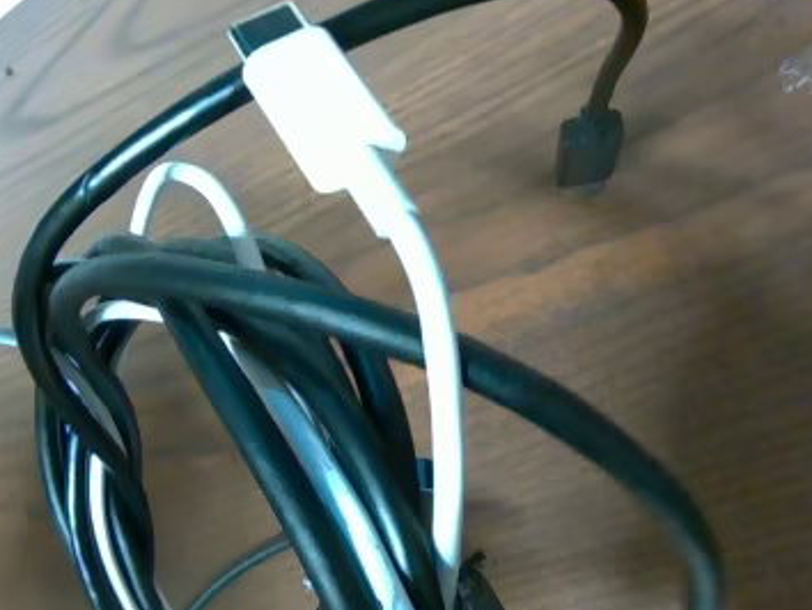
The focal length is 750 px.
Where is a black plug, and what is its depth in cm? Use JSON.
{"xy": [590, 136], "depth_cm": 22.0}
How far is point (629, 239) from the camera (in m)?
0.21
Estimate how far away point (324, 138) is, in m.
0.10
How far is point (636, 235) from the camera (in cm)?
20.5
